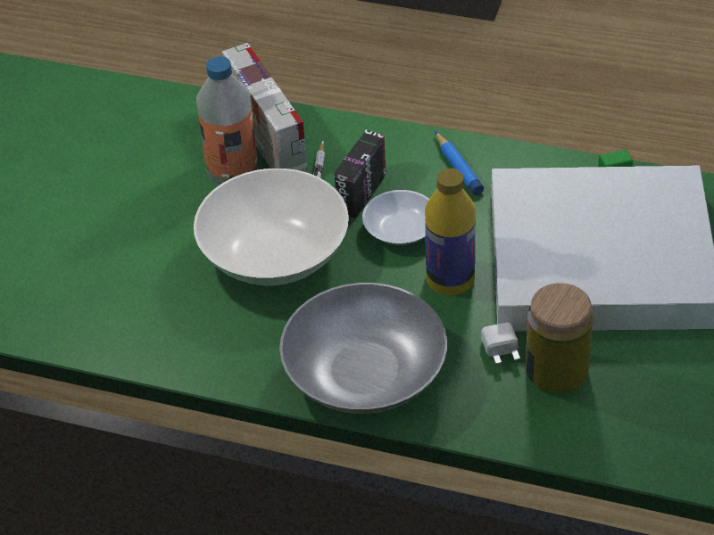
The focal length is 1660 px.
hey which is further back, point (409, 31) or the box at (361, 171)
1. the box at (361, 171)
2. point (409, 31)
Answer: 2
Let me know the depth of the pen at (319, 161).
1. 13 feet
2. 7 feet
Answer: 2
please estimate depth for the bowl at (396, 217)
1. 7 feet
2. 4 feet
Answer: 1
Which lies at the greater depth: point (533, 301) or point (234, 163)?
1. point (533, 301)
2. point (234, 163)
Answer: 2
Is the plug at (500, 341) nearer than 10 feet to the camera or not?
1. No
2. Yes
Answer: 2
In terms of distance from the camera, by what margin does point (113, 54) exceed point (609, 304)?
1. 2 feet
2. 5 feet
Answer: 2
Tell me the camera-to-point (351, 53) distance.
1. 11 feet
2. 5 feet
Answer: 1
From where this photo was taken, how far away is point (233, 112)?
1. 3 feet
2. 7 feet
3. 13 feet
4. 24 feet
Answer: 2
